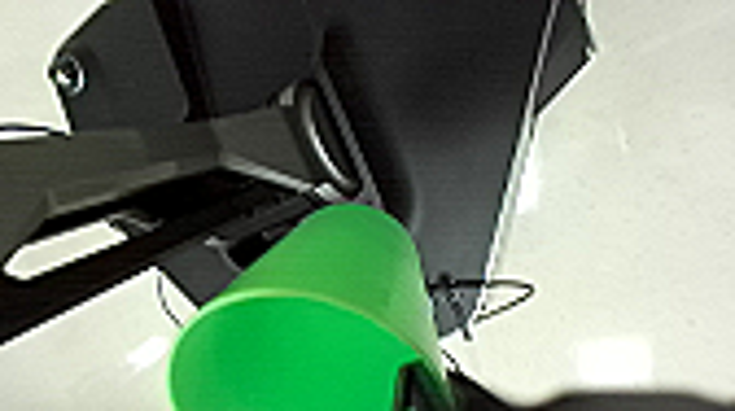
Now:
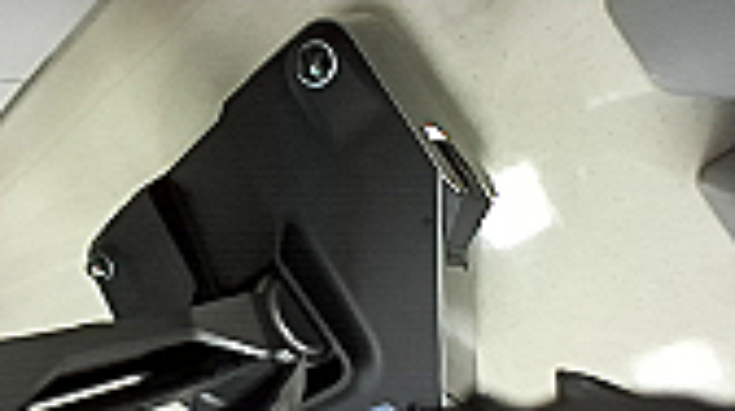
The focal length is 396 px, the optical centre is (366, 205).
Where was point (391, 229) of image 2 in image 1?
[475, 43]
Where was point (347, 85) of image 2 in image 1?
out of view
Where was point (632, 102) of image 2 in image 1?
out of view
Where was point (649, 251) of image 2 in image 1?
[712, 179]
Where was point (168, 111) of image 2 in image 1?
out of view
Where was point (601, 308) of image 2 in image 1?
[638, 237]
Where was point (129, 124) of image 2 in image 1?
out of view
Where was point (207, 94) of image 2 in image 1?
out of view
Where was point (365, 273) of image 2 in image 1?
[425, 100]
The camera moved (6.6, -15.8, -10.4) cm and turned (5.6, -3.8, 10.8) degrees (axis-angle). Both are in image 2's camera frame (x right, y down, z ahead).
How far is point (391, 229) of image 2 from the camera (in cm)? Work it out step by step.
Same point in image 1: (475, 43)
Lens distortion: small
Without the rotation = (475, 43) rotated by (-5.6, 3.8, -10.8) degrees = (471, 65)
Shift in y = 65 - 229 = -164 px
Pixels from centre = 65 - 205 = -140 px
Depth = (focal length · move down - pixels from centre · move ahead) / shift = (396 · (-15.8) - (-140) · (-10.4)) / (-164) = (-6256.8 - 1456) / (-164) = -7712.8 / (-164) = 47.0 cm
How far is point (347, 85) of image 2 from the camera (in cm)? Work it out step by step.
Same point in image 1: out of view, so can't triangulate
Estimated depth ≈ 46.8 cm
